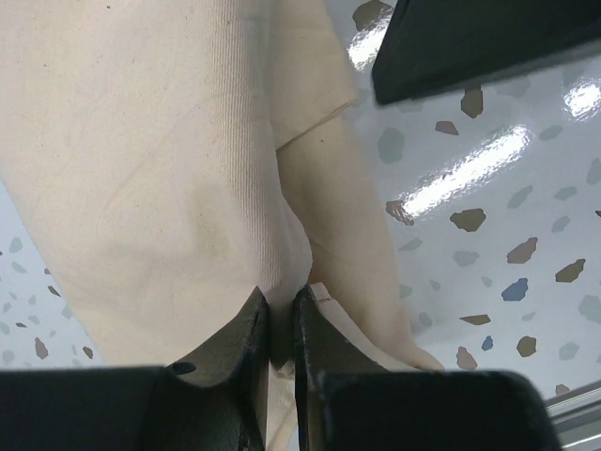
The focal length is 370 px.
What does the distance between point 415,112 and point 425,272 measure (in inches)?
3.95

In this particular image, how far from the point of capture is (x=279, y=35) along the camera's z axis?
0.555 ft

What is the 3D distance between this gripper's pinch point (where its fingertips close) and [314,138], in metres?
0.079

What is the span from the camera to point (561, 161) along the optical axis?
0.201m

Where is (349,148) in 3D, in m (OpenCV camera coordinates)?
(0.022, -0.041, 0.189)

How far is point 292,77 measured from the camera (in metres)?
0.174

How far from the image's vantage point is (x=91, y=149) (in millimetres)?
192

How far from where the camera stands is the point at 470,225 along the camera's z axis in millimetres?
221

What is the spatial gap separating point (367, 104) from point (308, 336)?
0.159 meters

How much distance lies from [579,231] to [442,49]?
0.179m

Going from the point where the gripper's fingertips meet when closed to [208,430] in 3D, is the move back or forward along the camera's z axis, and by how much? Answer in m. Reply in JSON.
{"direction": "back", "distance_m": 0.092}

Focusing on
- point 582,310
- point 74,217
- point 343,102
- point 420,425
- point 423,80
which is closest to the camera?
point 420,425

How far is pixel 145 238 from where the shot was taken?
186mm

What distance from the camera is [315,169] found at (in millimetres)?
188

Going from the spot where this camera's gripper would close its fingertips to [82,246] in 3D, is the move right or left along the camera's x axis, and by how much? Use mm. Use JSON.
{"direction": "left", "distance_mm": 116}

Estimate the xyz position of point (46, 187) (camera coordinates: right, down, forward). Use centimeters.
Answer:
(-14.6, -2.3, 20.3)

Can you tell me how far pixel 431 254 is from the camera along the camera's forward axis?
23.1 cm

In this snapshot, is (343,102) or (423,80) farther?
(343,102)

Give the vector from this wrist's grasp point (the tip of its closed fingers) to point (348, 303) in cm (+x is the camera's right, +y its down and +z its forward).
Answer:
(3.2, 1.8, 5.9)

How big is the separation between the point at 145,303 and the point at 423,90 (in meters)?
0.180

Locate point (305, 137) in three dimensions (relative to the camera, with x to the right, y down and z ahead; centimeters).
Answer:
(0.0, -4.6, 18.4)

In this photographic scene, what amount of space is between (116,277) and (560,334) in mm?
273

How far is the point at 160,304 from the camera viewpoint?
0.663ft

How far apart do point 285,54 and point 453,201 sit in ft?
0.416

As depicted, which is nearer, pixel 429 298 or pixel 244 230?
pixel 244 230

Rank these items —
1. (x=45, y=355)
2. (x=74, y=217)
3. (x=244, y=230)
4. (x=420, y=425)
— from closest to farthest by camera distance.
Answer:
(x=420, y=425) → (x=244, y=230) → (x=74, y=217) → (x=45, y=355)

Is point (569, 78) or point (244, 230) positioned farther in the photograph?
point (569, 78)
